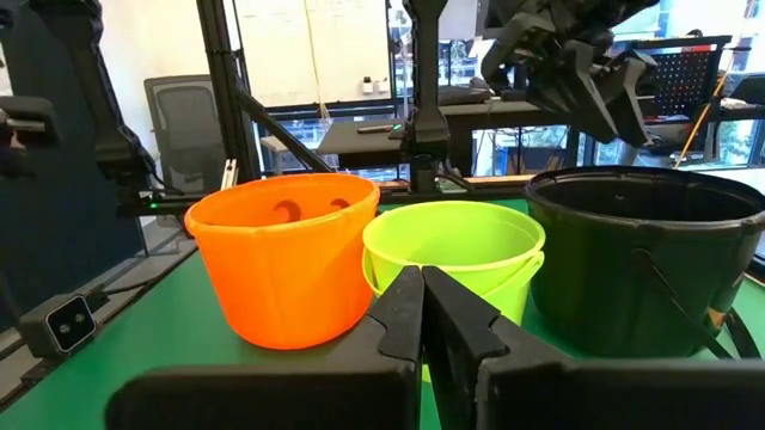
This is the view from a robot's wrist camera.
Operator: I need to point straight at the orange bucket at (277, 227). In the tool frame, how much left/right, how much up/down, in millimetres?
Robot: It's 94 mm to the left and 55 mm down.
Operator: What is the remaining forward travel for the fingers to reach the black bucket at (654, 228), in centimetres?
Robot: About 13.7 cm along the axis.
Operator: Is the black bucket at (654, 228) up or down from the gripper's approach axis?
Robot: For pointing at the black bucket at (654, 228), the required vertical shift in the end effector's frame is down.
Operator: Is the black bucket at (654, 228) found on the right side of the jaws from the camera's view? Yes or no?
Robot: Yes
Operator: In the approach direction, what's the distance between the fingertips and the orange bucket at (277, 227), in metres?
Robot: 0.174 m in the pointing direction.
